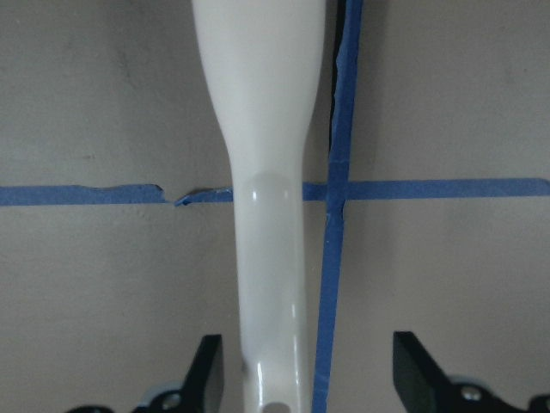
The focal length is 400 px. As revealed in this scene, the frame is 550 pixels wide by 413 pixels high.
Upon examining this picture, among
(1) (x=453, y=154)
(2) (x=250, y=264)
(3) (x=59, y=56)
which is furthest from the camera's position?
(1) (x=453, y=154)

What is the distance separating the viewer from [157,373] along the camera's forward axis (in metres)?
0.242

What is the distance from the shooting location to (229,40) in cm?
11.6

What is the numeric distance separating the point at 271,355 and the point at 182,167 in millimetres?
95

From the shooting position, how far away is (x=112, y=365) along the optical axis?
23.7 cm

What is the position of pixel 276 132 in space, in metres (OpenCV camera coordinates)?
(0.000, -0.024, 0.126)

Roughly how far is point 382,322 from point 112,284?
0.153m

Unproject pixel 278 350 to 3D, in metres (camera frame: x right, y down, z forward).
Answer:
(0.001, 0.048, 0.135)

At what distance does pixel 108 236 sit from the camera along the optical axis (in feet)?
0.653

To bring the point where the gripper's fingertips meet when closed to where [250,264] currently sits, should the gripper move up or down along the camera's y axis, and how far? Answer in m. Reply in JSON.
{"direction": "up", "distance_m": 0.039}

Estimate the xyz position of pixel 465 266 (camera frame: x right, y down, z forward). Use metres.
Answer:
(0.103, 0.032, 0.217)

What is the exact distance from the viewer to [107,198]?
0.190 metres

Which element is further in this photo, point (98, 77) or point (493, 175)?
point (493, 175)

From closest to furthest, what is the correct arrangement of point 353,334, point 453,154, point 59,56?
point 59,56 < point 453,154 < point 353,334

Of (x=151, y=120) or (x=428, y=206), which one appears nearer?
(x=151, y=120)

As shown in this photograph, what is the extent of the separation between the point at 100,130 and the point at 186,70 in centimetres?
4.8

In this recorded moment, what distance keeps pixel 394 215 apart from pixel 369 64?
75 millimetres

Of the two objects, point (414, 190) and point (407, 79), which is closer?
point (407, 79)

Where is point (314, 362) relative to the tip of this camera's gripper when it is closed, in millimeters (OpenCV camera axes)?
(11, 37, 83)

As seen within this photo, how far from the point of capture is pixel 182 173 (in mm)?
186

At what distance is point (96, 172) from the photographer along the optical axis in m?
0.184

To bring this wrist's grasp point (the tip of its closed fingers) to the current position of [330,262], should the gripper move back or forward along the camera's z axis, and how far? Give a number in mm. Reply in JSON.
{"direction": "forward", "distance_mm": 51}

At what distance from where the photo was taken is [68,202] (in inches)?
7.48

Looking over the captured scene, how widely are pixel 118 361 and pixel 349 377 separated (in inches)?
5.56

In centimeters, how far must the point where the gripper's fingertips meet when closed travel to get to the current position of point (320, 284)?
6.0

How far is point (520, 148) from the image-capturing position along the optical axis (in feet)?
0.619

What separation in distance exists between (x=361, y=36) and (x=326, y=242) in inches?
3.85
